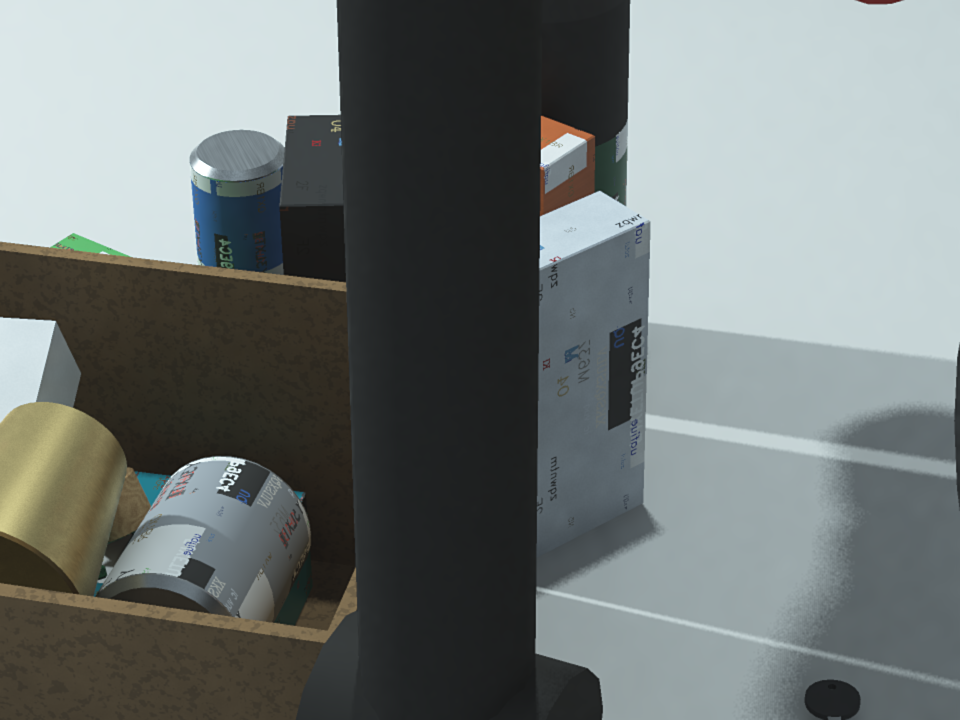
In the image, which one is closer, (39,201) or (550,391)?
(550,391)

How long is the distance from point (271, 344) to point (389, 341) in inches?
17.35

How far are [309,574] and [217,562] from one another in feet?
0.644

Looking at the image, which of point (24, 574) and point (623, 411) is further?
point (623, 411)

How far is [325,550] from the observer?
1407mm

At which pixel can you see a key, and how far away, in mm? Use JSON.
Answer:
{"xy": [832, 700], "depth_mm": 1318}

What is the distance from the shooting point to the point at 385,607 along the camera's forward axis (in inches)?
38.19

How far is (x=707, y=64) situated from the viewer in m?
1.860

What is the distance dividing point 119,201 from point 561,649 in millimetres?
510

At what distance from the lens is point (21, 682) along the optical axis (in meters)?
1.151

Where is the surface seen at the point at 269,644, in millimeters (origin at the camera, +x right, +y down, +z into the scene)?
(-84, 114, 1106)

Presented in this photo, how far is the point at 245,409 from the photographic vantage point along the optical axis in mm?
1368

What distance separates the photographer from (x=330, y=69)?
6.105 ft

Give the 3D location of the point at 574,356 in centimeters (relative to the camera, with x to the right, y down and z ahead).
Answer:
(4.7, -0.2, 136.4)

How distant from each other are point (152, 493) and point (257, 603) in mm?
181

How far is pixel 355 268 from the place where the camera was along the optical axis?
906mm

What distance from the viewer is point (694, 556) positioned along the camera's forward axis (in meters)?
1.416

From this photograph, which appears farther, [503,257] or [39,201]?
[39,201]
